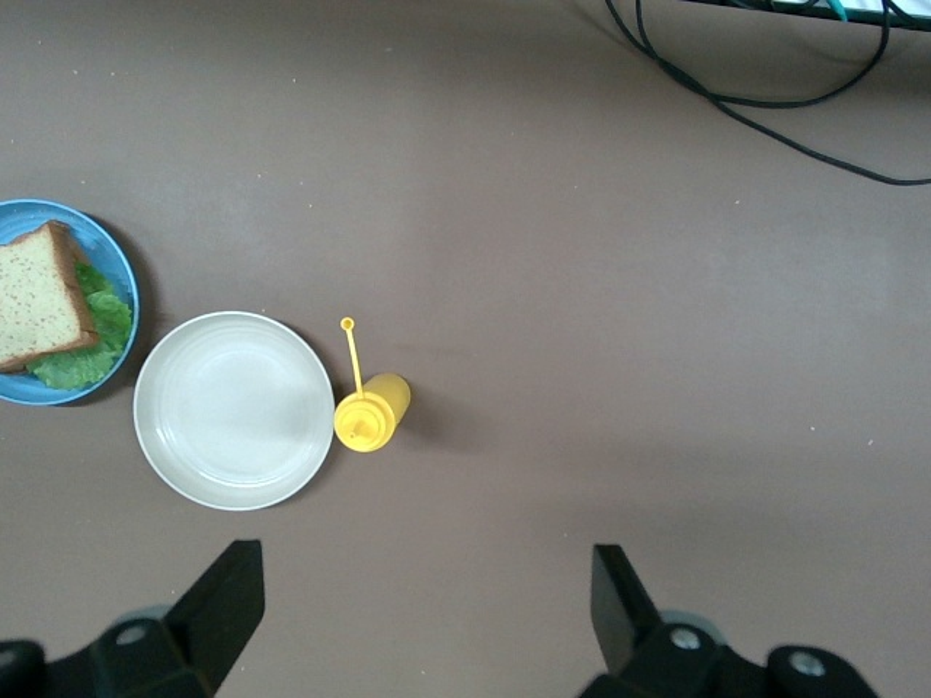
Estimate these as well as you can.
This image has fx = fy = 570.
whats the distance gripper tips -> the yellow bottle
Use centimeters. I'd put it at 27.5 centimetres.
